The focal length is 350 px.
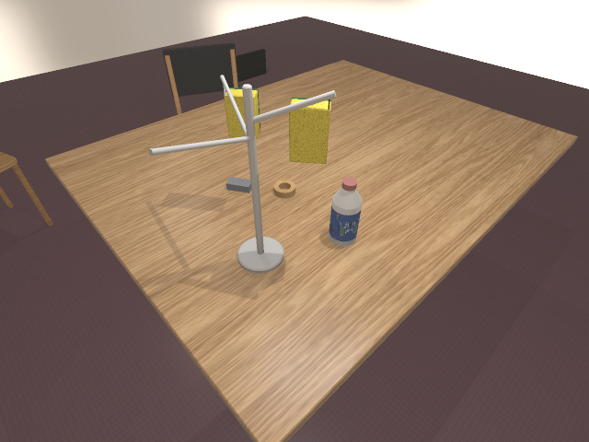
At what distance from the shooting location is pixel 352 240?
0.80 m

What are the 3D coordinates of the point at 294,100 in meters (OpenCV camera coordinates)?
(-0.001, -0.189, 0.556)

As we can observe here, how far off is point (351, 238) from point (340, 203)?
0.10 m

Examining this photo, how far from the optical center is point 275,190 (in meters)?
0.93

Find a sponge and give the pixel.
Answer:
(309, 133)

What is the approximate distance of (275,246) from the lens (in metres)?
0.78

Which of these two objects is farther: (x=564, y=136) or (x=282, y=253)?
(x=564, y=136)

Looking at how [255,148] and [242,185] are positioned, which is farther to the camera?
[242,185]

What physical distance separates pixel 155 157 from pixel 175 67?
4.187 ft

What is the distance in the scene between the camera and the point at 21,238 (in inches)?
81.62

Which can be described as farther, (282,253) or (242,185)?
(242,185)

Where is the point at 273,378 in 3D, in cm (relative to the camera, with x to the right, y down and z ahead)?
(-3.4, 25.8, 57.7)

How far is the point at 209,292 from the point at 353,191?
0.35 meters

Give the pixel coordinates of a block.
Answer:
(238,184)

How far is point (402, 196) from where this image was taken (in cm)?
94.0

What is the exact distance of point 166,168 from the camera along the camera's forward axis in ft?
3.37

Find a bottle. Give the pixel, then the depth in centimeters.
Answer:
(345,214), 73.8 centimeters

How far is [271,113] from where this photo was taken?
1.792ft

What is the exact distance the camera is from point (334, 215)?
0.76 metres

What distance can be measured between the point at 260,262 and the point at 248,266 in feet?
0.09
